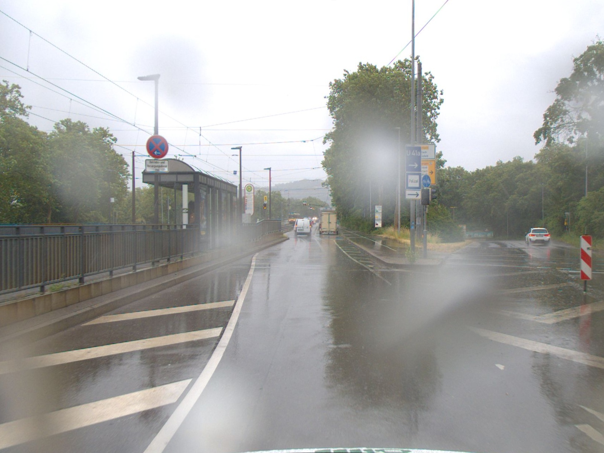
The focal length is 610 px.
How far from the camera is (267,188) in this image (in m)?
56.7

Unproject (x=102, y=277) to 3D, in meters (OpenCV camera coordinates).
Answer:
(-3.81, 0.93, 11.89)

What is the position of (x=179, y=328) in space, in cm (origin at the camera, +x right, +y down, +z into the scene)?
(-177, 141, 896)

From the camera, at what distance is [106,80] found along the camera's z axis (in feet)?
50.4

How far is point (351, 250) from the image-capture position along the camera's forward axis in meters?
22.2

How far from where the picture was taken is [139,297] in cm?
1195

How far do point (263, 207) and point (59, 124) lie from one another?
122ft

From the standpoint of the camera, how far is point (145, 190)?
15858mm

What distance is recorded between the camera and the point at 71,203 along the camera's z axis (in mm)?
80453

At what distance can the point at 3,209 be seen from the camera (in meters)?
61.0

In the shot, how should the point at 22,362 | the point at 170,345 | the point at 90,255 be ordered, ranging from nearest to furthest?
the point at 22,362, the point at 170,345, the point at 90,255

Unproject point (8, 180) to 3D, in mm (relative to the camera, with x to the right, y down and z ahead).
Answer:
(-27490, -4127, 58474)

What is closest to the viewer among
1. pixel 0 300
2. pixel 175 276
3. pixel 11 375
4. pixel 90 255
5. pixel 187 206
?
pixel 11 375

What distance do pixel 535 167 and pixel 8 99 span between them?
5569 cm

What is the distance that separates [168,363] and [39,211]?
2870 inches

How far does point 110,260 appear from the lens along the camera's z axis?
12028 mm

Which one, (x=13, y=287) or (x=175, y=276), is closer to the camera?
(x=13, y=287)

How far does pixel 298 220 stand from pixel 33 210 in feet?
105

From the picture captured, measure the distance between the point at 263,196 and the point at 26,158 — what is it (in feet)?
70.9

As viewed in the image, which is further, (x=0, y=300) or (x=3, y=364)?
(x=0, y=300)

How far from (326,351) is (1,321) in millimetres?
4088

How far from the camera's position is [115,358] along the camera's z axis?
696 cm

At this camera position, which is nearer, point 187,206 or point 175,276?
point 175,276
